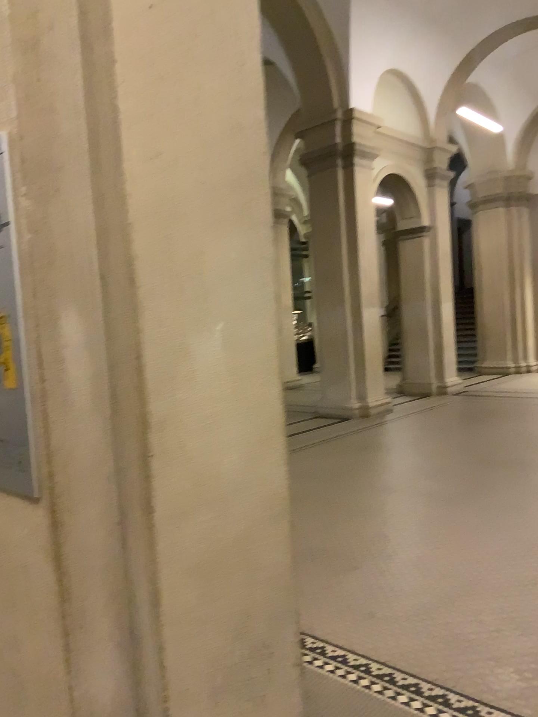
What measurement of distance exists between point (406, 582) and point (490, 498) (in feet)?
5.21

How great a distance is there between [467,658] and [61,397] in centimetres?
221

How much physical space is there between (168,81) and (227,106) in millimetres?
214

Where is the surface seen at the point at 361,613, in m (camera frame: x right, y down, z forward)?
(0.49, 1.37, 3.11)

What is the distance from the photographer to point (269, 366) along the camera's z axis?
1.84 metres

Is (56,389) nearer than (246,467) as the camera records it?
Yes

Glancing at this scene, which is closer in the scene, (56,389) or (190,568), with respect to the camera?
(56,389)

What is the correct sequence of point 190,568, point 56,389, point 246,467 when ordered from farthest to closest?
point 246,467, point 190,568, point 56,389

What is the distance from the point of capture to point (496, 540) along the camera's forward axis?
3.92 m

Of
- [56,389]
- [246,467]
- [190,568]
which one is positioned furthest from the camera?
[246,467]

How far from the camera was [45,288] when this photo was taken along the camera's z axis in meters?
1.46

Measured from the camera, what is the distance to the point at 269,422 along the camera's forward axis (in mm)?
1825

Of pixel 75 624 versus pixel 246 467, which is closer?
pixel 75 624

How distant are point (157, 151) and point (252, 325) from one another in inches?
21.8

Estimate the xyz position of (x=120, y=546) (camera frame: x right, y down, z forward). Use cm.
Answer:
(-40, 53, 160)

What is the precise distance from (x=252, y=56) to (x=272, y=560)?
1.53 meters

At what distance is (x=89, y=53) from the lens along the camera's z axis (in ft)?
4.97

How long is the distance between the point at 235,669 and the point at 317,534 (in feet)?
8.42

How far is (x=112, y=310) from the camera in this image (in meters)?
1.54

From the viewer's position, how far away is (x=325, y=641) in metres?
2.86

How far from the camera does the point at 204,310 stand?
1.64m

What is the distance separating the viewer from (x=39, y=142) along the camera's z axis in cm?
145

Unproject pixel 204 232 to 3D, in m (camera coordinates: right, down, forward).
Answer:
(-0.17, -0.33, 1.64)
